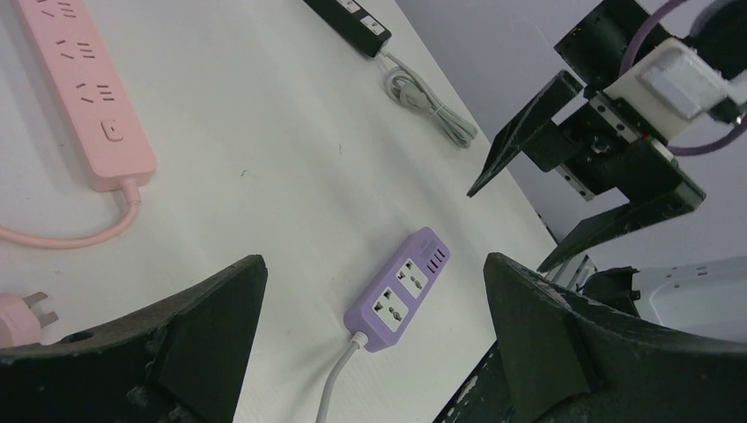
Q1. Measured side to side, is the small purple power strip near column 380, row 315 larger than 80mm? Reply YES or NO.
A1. NO

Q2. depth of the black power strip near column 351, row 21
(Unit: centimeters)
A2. 56.8

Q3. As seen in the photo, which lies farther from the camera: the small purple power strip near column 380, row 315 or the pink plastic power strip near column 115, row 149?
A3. small purple power strip

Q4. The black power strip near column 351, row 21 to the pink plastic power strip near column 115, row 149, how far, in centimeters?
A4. 40.2

